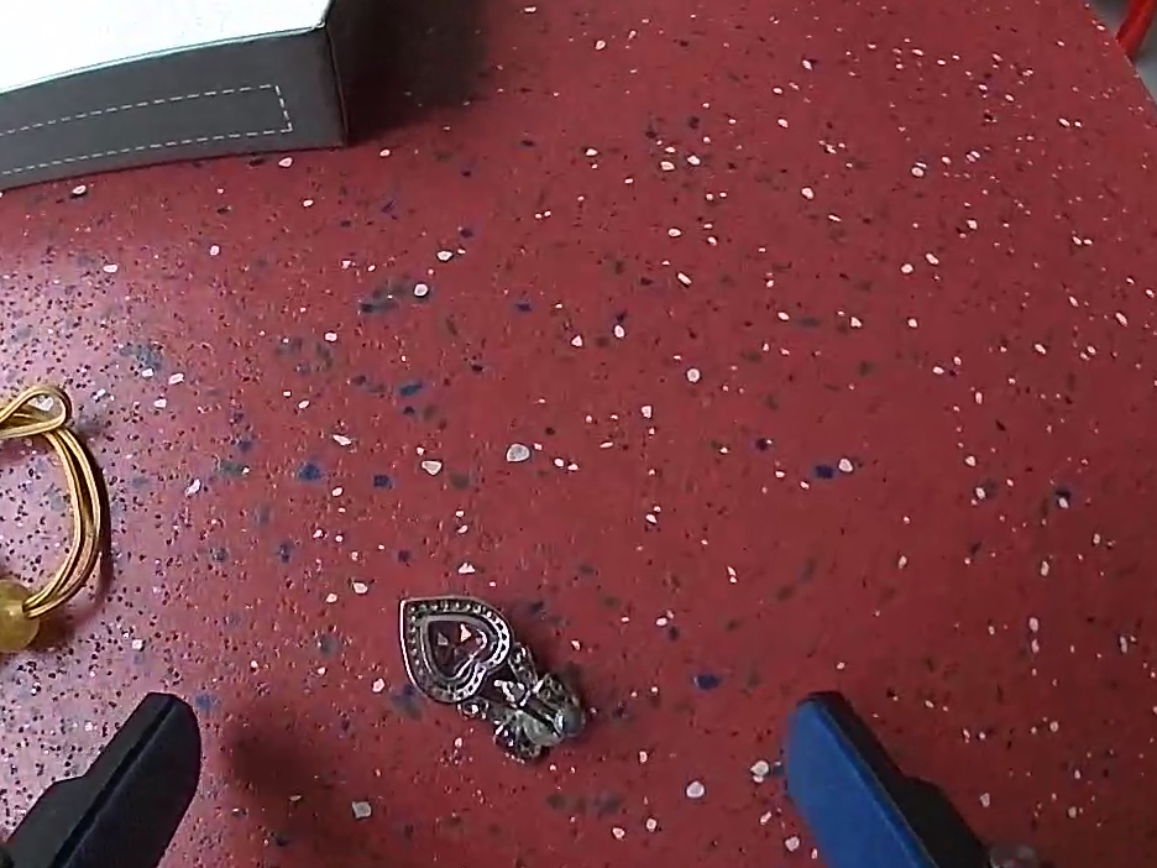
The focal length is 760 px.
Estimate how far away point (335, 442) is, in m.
0.14
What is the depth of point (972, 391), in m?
0.14
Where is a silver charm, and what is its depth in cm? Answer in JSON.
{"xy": [459, 651], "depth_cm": 12.1}
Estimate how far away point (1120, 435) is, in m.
0.14
